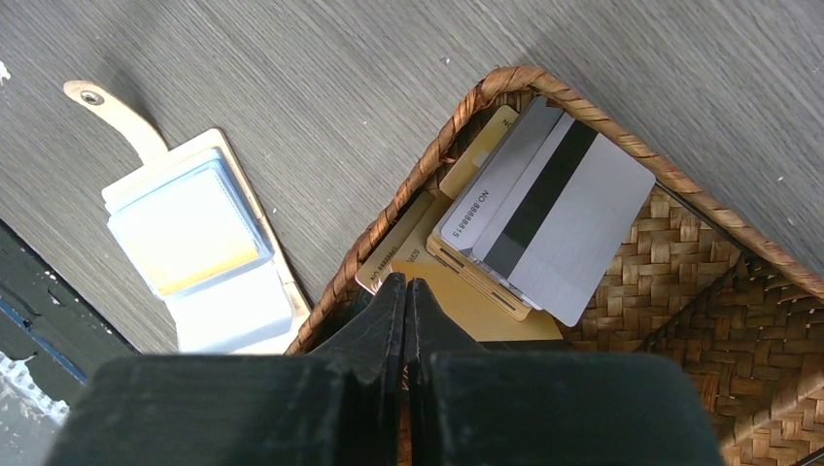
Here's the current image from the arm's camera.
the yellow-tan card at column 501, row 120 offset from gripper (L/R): right by 4.3 centimeters
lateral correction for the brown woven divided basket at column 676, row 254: right by 13.5 centimeters
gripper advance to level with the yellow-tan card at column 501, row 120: 8.3 centimeters
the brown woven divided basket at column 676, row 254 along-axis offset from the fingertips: 4.4 centimeters
